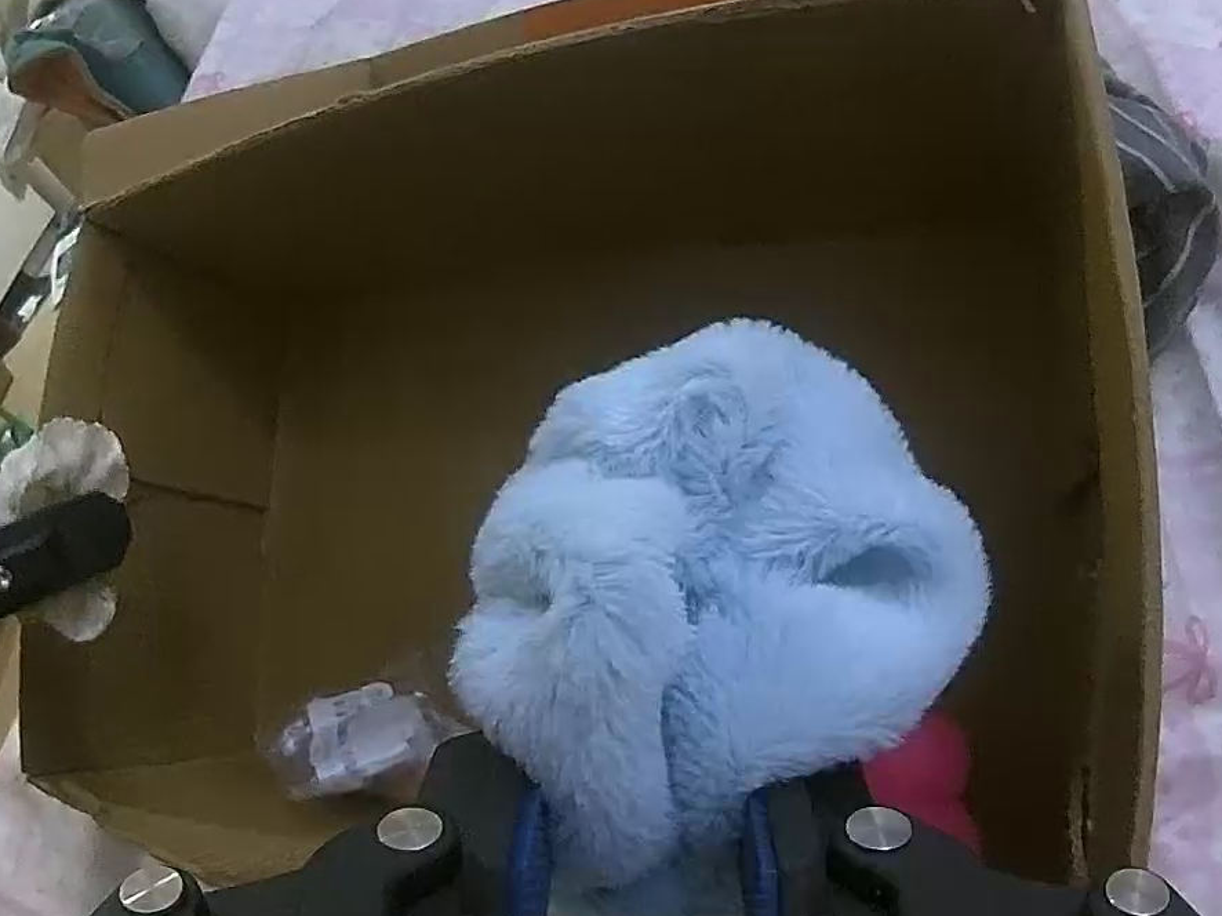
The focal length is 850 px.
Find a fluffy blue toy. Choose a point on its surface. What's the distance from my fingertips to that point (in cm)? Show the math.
Where the fingertips would meet: pixel (656, 688), depth ≈ 12.9 cm
Fluffy blue toy: pixel (713, 563), depth ≈ 9.5 cm
Forward = object depth − fingertip depth = 9.5 − 12.9 = -3.4 cm
Right of the fingertips ≈ 0.6 cm
Down from the fingertips ≈ -2.4 cm
Total distance = √(forward² + right² + down²) = √((-3.4)² + 0.6² + (-2.4)²) = 4.2 cm
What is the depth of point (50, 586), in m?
0.146
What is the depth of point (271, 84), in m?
0.305
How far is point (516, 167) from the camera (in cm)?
20.5
